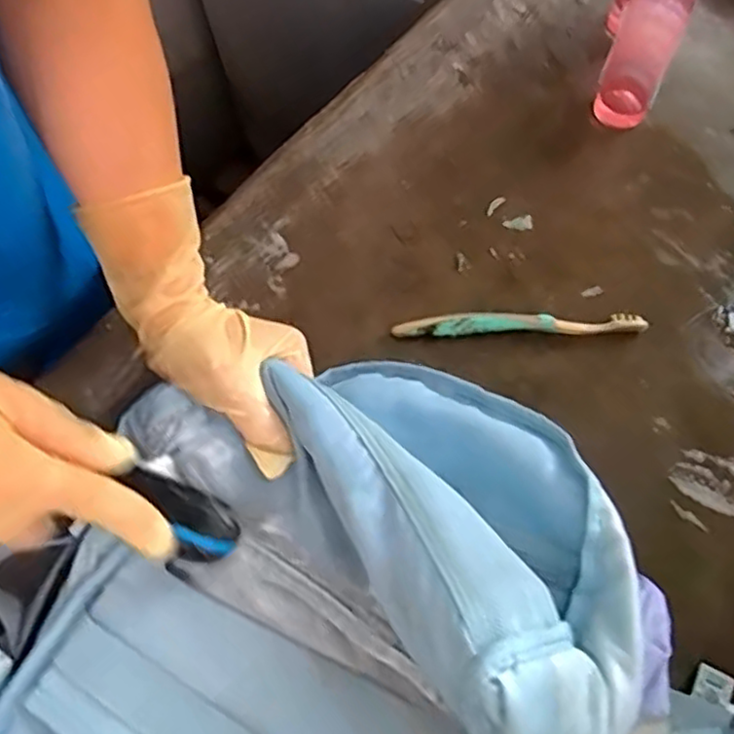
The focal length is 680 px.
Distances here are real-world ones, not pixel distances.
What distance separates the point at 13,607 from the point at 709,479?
44.1 centimetres

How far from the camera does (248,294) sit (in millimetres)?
521

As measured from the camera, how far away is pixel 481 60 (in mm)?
585

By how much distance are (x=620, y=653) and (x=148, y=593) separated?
255mm

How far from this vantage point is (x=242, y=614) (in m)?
0.417

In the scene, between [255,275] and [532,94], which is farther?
[532,94]

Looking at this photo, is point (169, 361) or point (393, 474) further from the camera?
point (169, 361)

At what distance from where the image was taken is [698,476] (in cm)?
45.8

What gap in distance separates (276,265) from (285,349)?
0.115 metres

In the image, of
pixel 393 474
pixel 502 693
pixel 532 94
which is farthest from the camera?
pixel 532 94

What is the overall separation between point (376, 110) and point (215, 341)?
0.871ft

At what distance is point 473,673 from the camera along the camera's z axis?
1.024 feet

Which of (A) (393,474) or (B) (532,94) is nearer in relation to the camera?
(A) (393,474)

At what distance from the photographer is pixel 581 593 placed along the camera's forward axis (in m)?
0.379

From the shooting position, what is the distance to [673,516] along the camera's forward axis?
1.499 ft

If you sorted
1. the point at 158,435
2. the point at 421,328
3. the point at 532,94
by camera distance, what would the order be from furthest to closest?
the point at 532,94 → the point at 421,328 → the point at 158,435

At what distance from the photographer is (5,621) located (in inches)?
17.36

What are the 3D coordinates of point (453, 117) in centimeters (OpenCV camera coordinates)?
(7.5, -21.9, 56.6)

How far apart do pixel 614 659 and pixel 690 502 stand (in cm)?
15.4

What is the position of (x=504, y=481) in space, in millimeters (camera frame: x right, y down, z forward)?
(82, 65, 406)

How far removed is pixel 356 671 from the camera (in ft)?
1.327

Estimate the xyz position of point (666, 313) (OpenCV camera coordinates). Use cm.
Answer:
(22.7, -4.0, 49.2)

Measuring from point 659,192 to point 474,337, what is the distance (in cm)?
21.0
